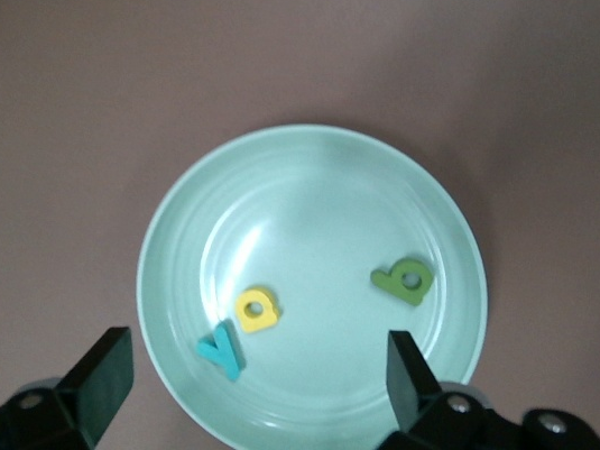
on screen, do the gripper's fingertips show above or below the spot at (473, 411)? Above.
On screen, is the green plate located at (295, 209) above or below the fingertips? Above.
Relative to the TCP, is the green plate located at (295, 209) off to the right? Yes.
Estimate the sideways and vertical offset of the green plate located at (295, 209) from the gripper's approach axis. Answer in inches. 0.5in right and 1.3in up.
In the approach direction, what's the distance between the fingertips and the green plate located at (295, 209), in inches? 4.0in.
